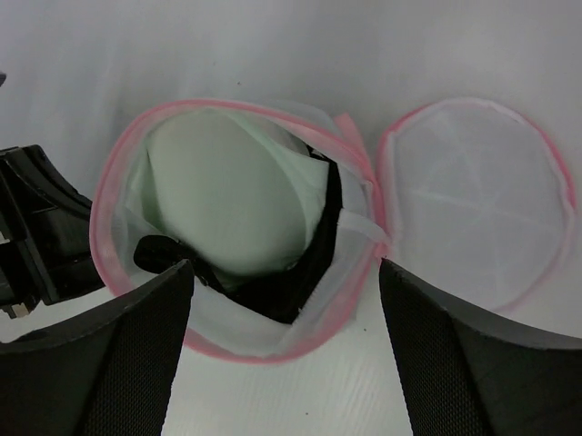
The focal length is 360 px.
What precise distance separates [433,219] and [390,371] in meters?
0.129

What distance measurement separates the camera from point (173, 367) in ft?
0.398

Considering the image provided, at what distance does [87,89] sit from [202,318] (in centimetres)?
26.6

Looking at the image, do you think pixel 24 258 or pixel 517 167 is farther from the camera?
pixel 517 167

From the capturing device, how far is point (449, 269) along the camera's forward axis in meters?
0.279

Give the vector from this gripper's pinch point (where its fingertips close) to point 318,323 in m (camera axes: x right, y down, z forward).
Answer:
(0.019, 0.039, 0.053)

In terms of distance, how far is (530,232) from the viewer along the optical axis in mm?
269

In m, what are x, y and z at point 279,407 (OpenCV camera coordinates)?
(-0.008, 0.162, 0.304)

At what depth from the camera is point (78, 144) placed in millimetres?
334

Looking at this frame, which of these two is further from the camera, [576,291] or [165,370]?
[576,291]

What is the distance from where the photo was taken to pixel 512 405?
61 mm

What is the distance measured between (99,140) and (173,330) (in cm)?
27.5

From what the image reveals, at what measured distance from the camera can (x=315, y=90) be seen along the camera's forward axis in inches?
11.65

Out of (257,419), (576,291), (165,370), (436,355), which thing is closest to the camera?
(436,355)

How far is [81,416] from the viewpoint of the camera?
0.228 feet

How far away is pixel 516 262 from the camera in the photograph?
270mm

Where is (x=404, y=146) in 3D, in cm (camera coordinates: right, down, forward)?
(9.2, -5.8, 28.4)

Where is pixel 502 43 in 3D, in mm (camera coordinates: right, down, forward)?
(165, -136, 272)

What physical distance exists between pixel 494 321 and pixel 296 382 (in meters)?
0.249

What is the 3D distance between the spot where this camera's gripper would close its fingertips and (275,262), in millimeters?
84

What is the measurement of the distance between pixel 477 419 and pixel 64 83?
404 millimetres

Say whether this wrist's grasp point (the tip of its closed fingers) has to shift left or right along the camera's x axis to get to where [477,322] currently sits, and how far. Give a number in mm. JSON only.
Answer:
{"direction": "right", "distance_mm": 46}

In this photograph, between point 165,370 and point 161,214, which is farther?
point 161,214

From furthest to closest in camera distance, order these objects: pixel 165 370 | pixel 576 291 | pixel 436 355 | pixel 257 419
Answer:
pixel 257 419, pixel 576 291, pixel 165 370, pixel 436 355

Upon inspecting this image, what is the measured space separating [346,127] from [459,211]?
0.361 feet

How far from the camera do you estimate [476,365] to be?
0.234ft

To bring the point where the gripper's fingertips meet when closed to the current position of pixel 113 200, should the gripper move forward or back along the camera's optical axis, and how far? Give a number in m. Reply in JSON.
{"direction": "forward", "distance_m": 0.056}
